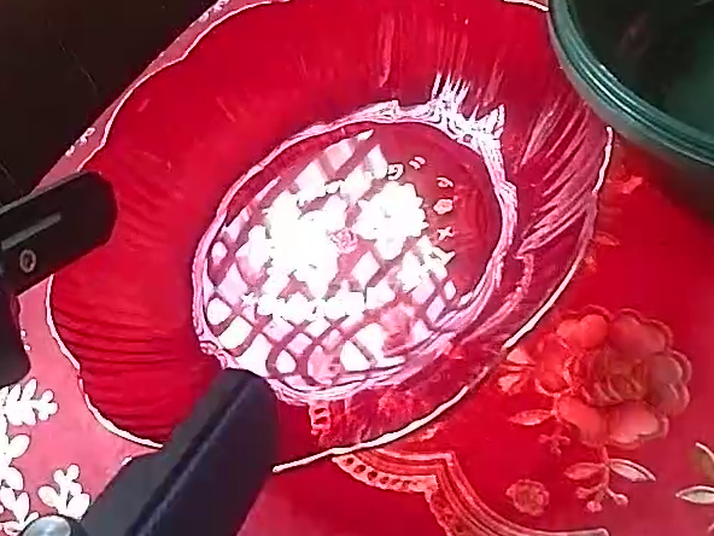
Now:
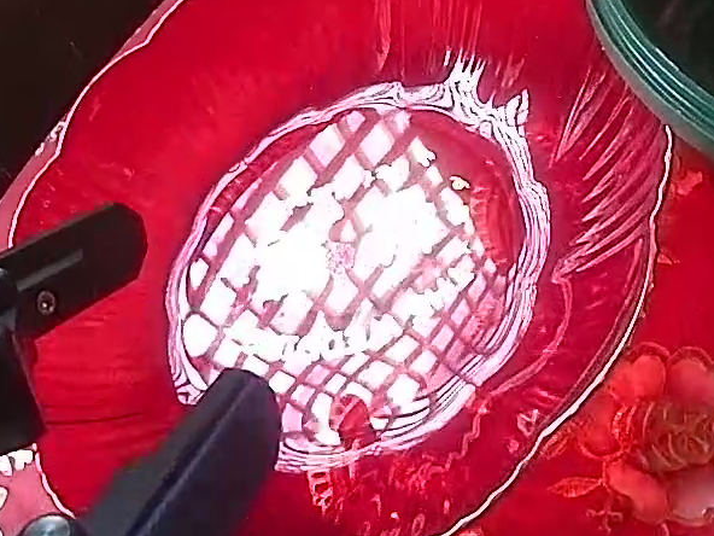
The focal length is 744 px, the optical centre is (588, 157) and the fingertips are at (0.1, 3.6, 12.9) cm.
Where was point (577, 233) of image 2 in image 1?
[538, 218]
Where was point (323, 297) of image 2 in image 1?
[329, 271]
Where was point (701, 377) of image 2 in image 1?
[636, 331]
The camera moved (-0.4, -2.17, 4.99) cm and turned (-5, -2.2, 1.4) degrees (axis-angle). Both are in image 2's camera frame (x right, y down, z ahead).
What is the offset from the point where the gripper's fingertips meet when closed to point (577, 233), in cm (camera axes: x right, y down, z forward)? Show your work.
In image 1: (538, 218)
Lens distortion: small
With the camera's turn undone = (538, 218) rotated by (5, 2.2, -1.4) degrees = (567, 154)
Shift in y = 154 - 233 = -79 px
Pixels from centre = 154 - 157 = -3 px
Depth = (focal length * move down - pixels from centre * move ahead) / shift = (744 * (-2.17) - (-3) * 4.99) / (-79) = (-1614.48 - (-14.97)) / (-79) = -1599.51 / (-79) = 20.2 cm
Right of the camera = (x - centre x) * depth / focal length = (577 - 588) * 20.2 / 744 = -0.3 cm
Down from the camera = (y - centre y) * depth / focal length = (233 - 157) * 20.2 / 744 = 2.1 cm
From the fingertips = (right, down, depth) - fingertips = (-0.3, 2.1, 20.2) - (0.1, 3.6, 12.9) = (-0.4, -1.5, 7.3) cm
Would closing now pinch that exact spot? no
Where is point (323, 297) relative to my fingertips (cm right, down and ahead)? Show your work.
In image 1: (329, 271)
Lens distortion: large, but it mostly cancels out here
With the camera's turn undone = (329, 271) rotated by (5, 2.2, -1.4) degrees = (365, 210)
Shift in y = 210 - 297 = -87 px
Pixels from centre = 210 - 157 = 53 px
Depth = (focal length * move down - pixels from centre * move ahead) / shift = (744 * (-2.17) - 53 * 4.99) / (-87) = (-1614.48 - 264.47) / (-87) = -1878.95 / (-87) = 21.6 cm
Right of the camera ≈ -8.1 cm
Down from the camera ≈ 4.3 cm
From the fingertips = (right, down, depth) - fingertips = (-8.1, 4.3, 21.6) - (0.1, 3.6, 12.9) = (-8.2, 0.7, 8.7) cm
Would closing now pinch that exact spot? no
